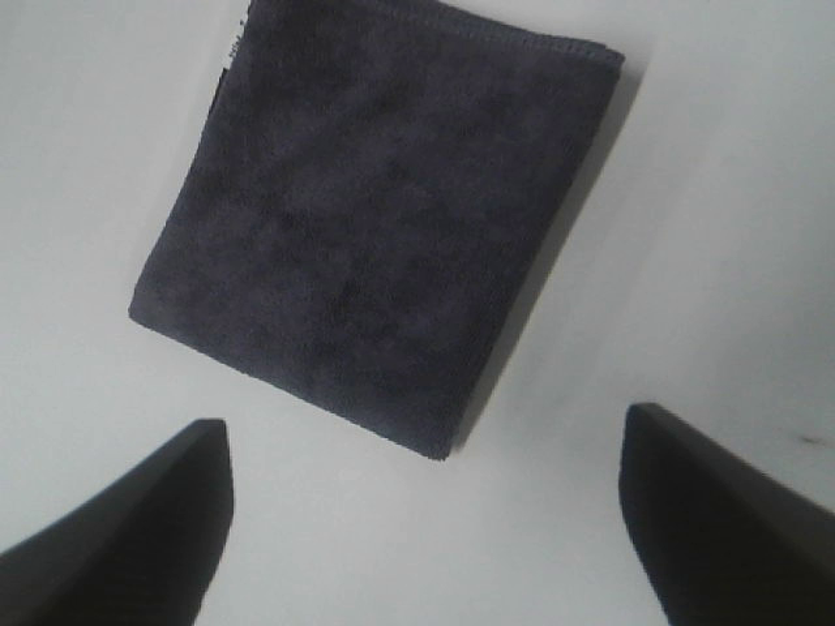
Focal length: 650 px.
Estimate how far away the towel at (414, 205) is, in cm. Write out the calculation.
Physical size ≈ 13.6 cm
Edge pixels: (209, 111), (532, 259)
Size in pixels = √((532 − 209)² + (259 − 111)²) = 355 px
Depth = focal length × physical size ÷ size in pixels = 650 × 13.6 ÷ 355 = 24.9 cm
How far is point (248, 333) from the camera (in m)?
0.251
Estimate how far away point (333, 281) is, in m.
0.242
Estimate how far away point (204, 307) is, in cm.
25.5
